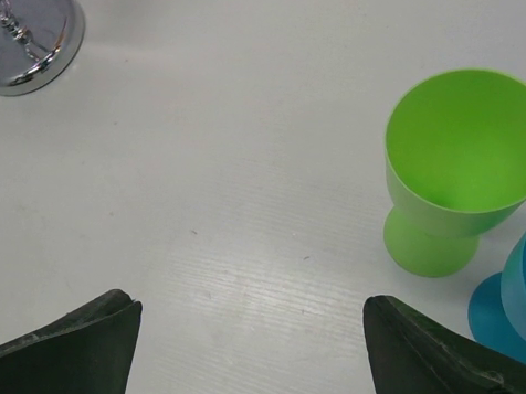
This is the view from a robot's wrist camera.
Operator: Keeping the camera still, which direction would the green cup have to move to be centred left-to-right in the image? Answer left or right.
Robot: left
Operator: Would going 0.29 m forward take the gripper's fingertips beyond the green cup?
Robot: yes
